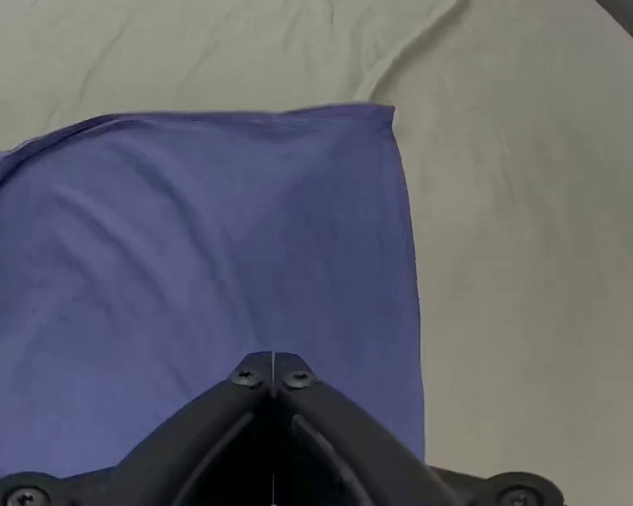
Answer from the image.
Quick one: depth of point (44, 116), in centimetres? 30.4 centimetres from the camera.
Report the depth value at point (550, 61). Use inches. About 14.4 inches.
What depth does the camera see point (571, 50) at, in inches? About 15.2 inches from the camera.
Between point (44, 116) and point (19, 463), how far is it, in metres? Roughly 0.357 metres in a straight line.
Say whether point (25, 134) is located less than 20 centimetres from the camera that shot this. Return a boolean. false
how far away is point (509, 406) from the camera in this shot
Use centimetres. 20.2 centimetres from the camera.
